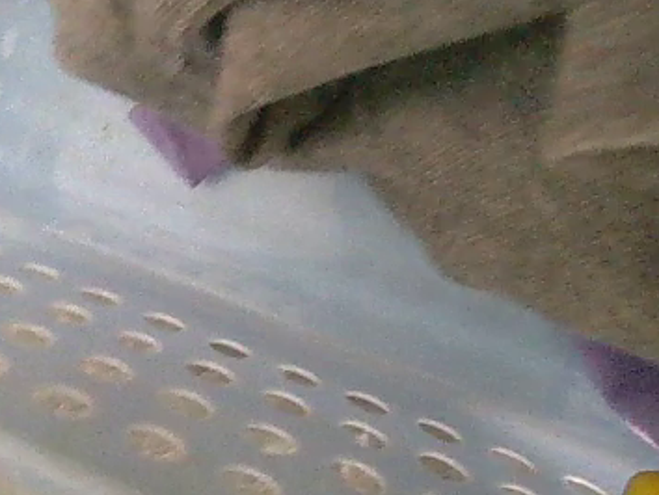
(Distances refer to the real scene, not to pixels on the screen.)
Point [440, 304] and point [393, 393] are 2 centimeters apart.
By my estimate, point [414, 363] is 17 centimeters from the camera.
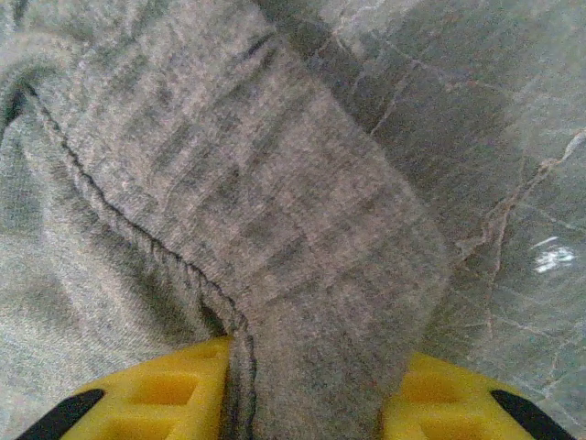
Point [242, 245] and point [40, 127] are 7 centimeters apart.
By my estimate, point [136, 15] is 8 centimeters from the camera.
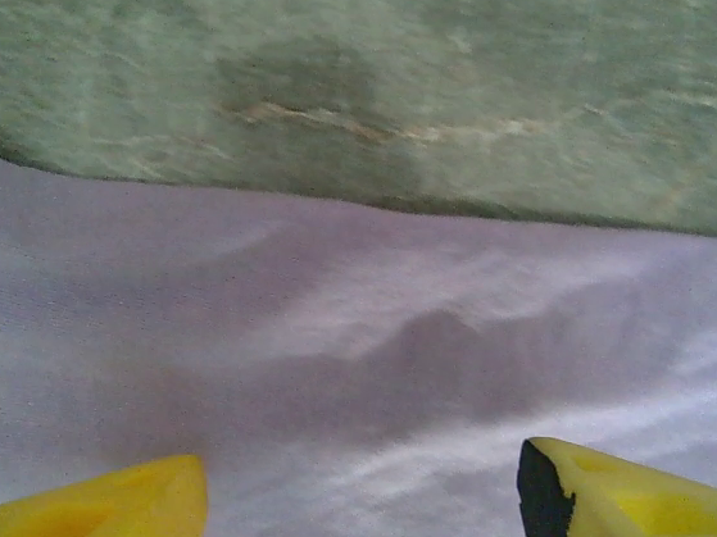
Point [160, 4] and point [538, 400] are 11 centimeters apart.
By my estimate, point [160, 4] is 8 centimeters from the camera.
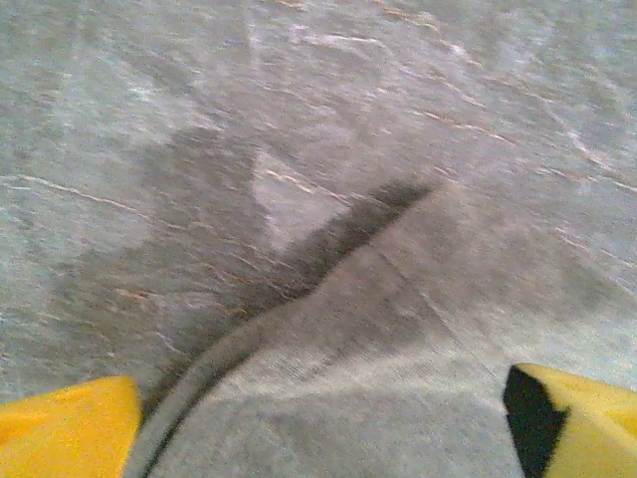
Point [501, 147] and point [618, 120] are 5 centimeters apart.
By my estimate, point [618, 120] is 14 centimeters from the camera.
